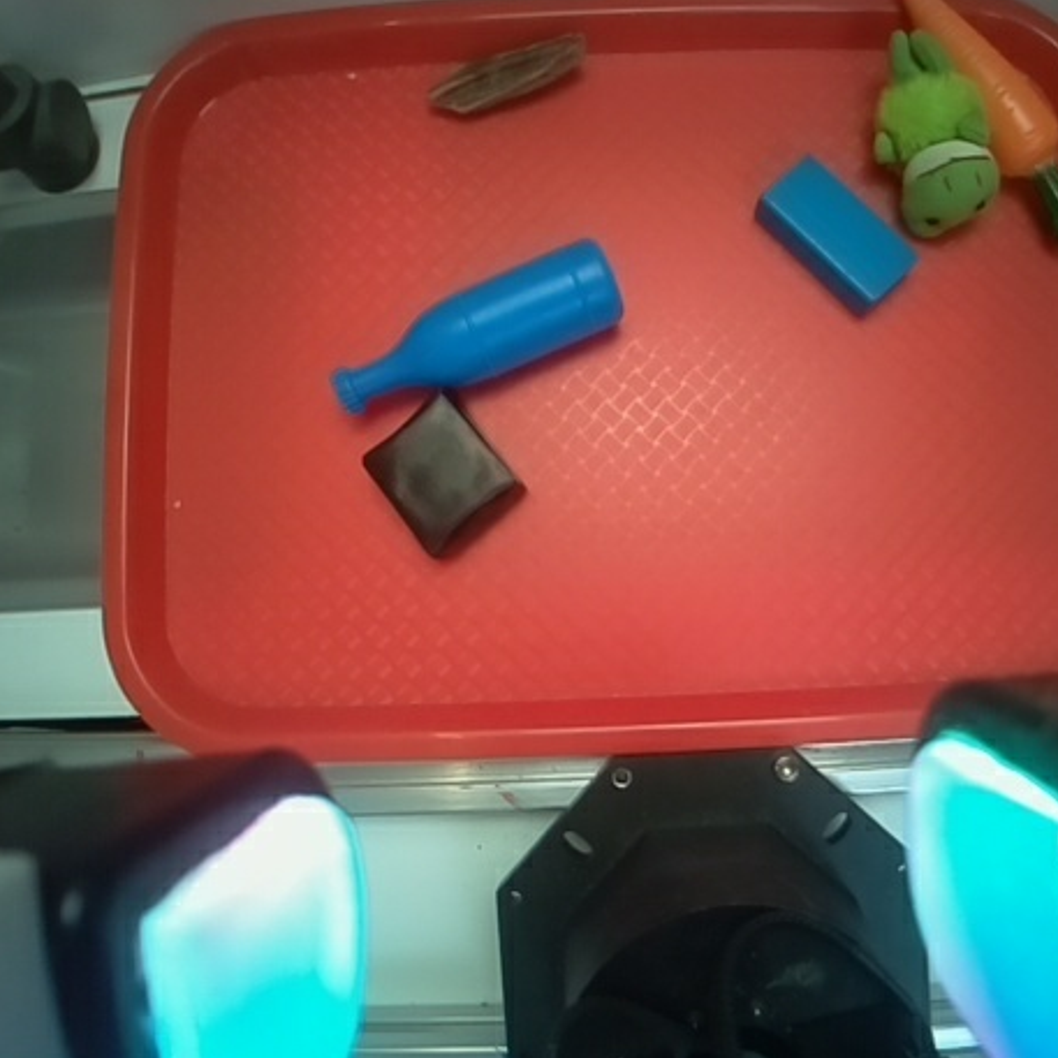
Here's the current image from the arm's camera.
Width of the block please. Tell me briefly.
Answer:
Just about 3.4 cm.
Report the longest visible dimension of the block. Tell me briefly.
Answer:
6.1 cm end to end.
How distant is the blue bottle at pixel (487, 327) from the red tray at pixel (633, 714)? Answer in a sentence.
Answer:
They're about 15.1 cm apart.
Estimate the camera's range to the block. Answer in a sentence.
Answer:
The block sits about 29.4 cm away.
